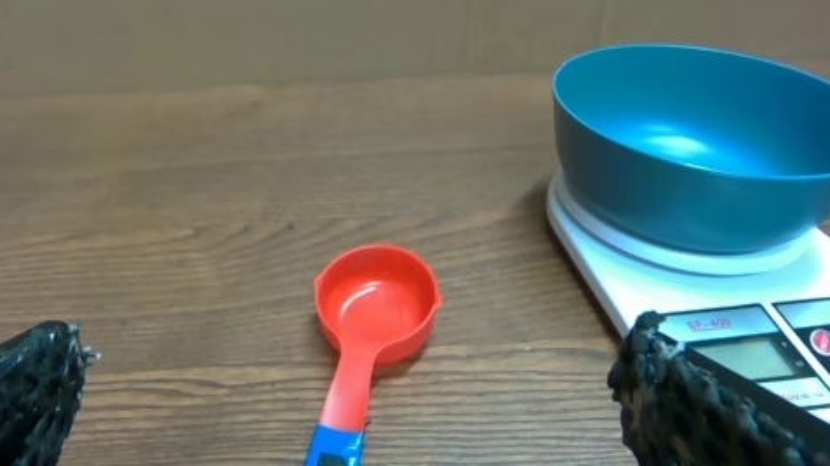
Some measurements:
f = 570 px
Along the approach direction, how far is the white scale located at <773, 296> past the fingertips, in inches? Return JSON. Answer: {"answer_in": 6.4}
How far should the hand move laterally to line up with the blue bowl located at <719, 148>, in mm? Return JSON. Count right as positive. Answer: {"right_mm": 246}
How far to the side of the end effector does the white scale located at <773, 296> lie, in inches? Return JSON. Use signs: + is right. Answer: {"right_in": 8.7}
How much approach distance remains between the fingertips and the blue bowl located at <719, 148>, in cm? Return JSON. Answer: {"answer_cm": 27.5}
